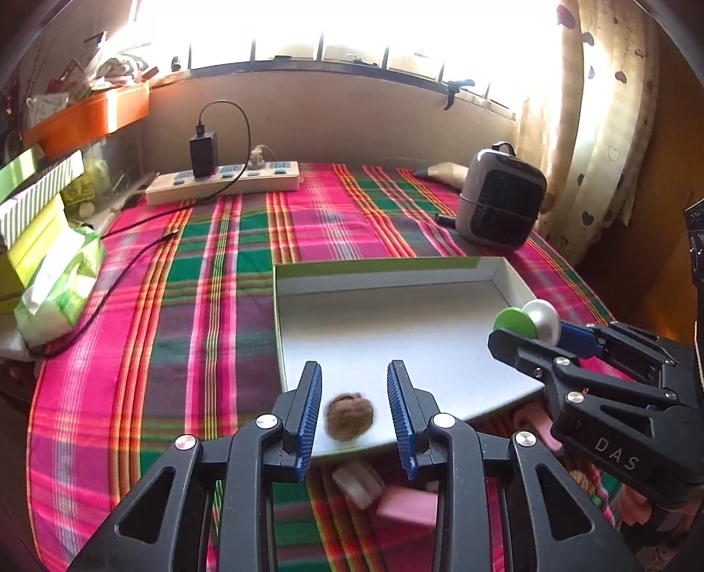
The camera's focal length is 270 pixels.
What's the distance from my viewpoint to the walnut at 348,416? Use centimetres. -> about 13.4 centimetres
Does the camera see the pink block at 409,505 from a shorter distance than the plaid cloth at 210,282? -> yes
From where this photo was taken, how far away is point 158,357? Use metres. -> about 0.167 metres
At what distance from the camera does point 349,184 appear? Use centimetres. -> about 43.7 centimetres
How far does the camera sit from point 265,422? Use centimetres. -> about 7.3 centimetres
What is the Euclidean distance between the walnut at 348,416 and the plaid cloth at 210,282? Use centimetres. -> about 17.8 centimetres
